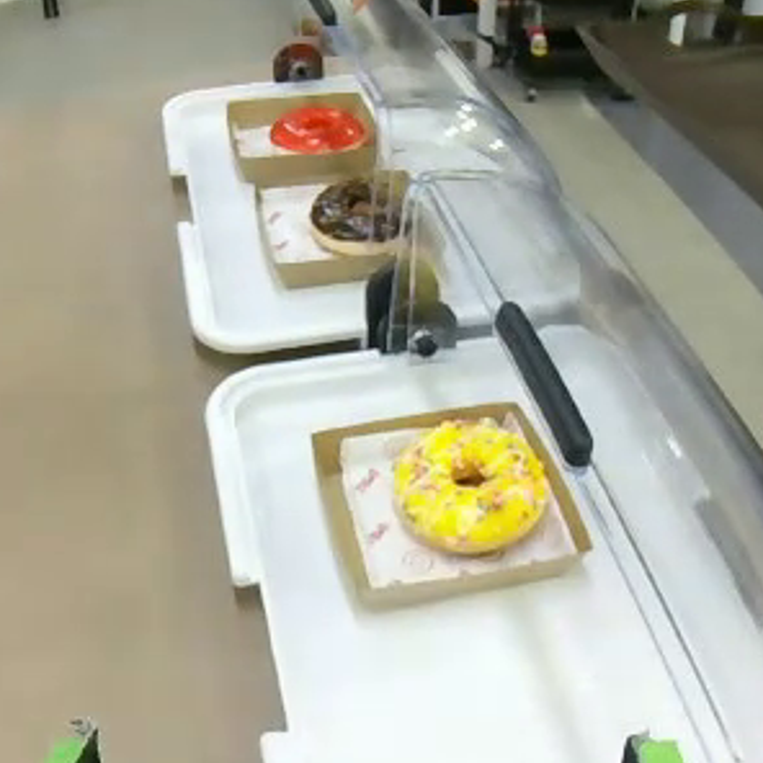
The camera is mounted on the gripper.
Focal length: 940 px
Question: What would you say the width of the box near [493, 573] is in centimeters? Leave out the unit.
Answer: 15.1

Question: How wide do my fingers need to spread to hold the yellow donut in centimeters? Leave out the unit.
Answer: 9.3

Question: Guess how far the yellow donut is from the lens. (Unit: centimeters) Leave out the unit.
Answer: 57.0

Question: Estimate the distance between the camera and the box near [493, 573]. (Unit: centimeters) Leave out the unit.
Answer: 52.8

